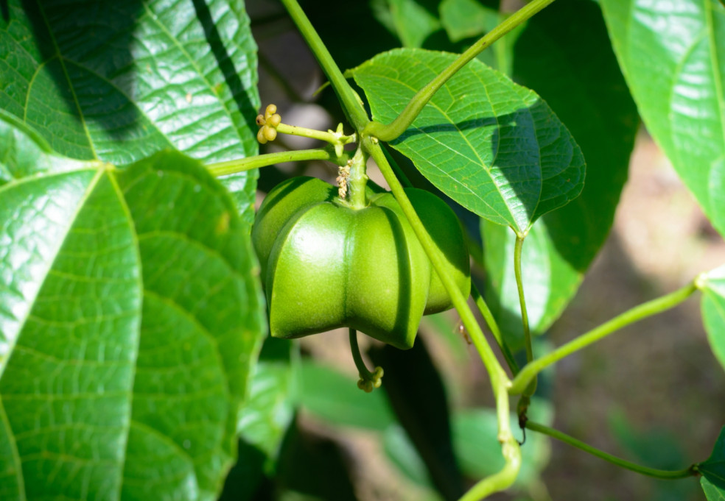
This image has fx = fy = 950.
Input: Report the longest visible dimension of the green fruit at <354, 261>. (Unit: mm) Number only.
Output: 45
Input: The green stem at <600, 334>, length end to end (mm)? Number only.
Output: 41
